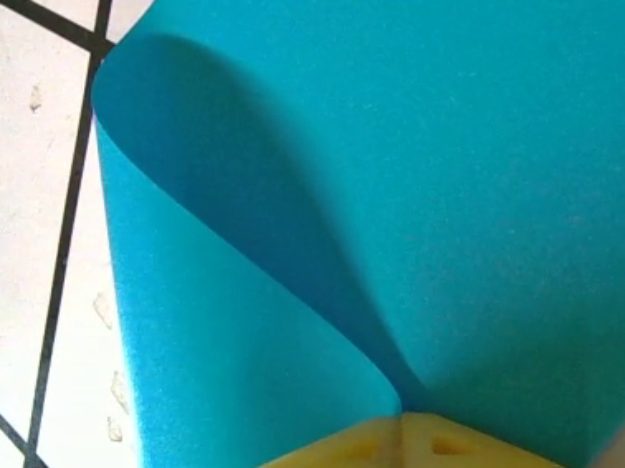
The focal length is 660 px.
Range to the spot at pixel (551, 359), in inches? 3.1 in, roughly.
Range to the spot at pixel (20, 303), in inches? 6.3 in, roughly.
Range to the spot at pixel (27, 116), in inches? 5.8 in, roughly.
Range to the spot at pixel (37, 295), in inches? 6.1 in, roughly.
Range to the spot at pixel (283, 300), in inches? 4.0 in, roughly.
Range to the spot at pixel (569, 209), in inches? 3.0 in, roughly.
